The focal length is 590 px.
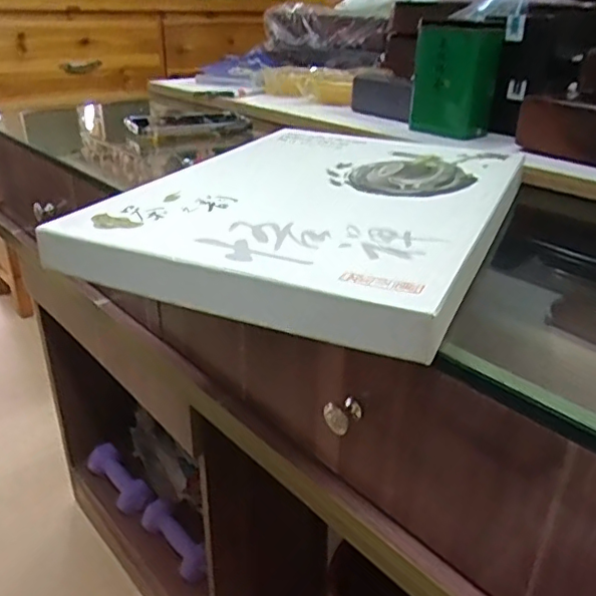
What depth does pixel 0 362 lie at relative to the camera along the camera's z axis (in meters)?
1.829

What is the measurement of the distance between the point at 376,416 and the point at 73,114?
1.922 metres

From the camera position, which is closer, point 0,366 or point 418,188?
point 418,188

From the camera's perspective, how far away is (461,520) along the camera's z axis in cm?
37.6

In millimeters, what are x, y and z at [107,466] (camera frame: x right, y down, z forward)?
(-393, 347, 1227)

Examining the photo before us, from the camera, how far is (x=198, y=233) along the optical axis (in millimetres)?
401

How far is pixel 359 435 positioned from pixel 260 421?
0.119m

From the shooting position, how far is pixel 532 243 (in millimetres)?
671

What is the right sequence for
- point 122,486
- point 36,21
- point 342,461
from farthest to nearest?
point 36,21 → point 122,486 → point 342,461

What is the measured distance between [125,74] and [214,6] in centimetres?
40.0

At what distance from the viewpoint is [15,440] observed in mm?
1541

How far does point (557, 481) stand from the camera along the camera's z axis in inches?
12.00

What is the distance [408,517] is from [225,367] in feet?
0.755

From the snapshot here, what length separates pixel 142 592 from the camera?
3.758 feet

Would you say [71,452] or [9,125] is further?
[9,125]

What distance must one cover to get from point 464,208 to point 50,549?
1.160 meters

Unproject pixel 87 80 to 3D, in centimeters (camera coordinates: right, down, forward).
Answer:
(-68.6, -70.9, 193.7)

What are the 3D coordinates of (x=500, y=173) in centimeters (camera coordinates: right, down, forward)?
(17.8, -11.0, 52.3)

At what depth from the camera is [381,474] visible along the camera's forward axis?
0.421m

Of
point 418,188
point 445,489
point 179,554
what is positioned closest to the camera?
point 445,489

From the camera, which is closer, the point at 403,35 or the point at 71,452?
the point at 403,35

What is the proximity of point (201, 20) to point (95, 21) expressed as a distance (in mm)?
423

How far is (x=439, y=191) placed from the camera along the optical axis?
19.11 inches
